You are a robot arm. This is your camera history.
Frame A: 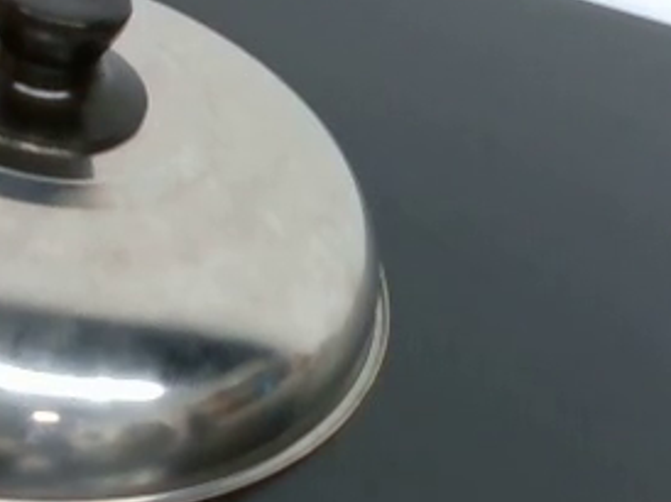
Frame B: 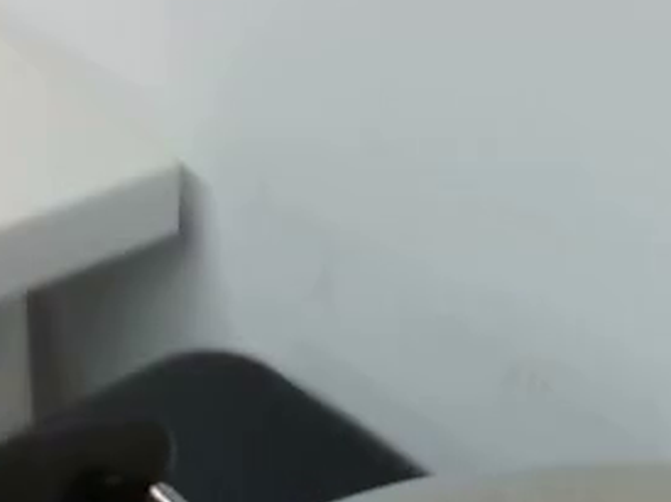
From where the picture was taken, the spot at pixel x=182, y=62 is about 54 cm away.
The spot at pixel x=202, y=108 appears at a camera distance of 54 cm.
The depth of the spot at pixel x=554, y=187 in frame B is 43 cm.
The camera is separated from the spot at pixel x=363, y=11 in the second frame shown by 46 cm.
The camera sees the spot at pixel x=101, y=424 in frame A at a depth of 28 cm.
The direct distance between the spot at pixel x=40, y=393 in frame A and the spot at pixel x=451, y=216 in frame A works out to 14 cm.
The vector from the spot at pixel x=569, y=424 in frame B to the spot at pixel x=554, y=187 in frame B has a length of 8 cm.
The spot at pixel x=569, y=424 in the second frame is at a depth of 46 cm.
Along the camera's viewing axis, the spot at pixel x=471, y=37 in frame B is 44 cm out.
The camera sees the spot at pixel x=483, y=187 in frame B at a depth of 45 cm.
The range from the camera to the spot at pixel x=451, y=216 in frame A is 38 cm.
